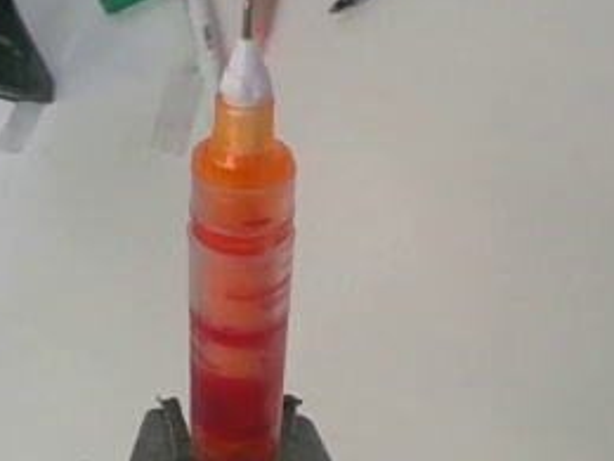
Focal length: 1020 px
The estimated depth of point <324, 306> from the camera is 0.40 m.
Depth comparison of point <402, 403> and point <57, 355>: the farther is point <57, 355>.
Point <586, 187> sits 0.38 m from the camera.
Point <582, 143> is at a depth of 0.39 m.
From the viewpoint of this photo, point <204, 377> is 0.10 m away.
